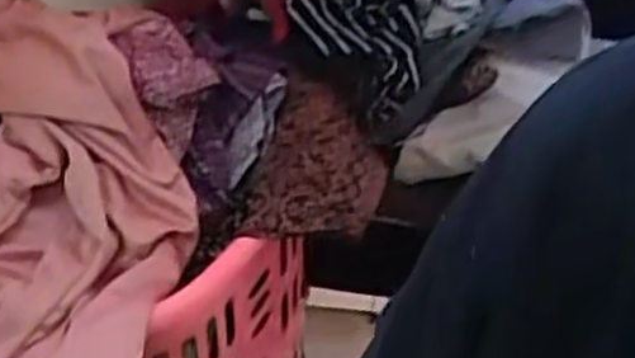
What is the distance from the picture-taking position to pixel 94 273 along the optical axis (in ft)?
2.901

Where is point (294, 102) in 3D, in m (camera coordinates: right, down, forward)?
(-0.025, -0.084, 1.039)

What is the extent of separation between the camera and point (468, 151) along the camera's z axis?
4.192 feet

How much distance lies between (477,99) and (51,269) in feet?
2.046

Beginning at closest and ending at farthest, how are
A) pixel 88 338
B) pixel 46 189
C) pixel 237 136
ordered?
1. pixel 88 338
2. pixel 46 189
3. pixel 237 136

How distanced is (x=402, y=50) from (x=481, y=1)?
123 millimetres

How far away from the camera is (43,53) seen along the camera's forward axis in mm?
944

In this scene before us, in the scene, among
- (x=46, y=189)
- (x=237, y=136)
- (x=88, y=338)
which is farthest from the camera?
(x=237, y=136)

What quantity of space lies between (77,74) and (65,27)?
9.7 cm

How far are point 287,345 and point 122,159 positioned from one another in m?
0.341

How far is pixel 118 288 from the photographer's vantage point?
857 millimetres

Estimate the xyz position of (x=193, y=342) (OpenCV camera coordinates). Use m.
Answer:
(-0.119, 0.157, 0.898)

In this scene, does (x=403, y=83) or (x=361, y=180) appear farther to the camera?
(x=403, y=83)

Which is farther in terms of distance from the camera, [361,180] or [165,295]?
[361,180]

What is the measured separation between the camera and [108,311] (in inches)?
33.29

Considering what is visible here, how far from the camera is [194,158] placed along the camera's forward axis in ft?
3.284

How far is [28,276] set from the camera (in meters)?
0.899

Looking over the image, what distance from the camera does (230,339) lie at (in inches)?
37.93

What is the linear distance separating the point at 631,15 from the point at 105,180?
78.0 centimetres

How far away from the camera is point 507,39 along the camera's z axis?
1285 millimetres

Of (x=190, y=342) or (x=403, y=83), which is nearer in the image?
(x=190, y=342)

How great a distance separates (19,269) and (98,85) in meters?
0.196

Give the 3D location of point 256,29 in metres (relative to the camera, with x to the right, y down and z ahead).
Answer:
(-0.088, -0.215, 1.365)
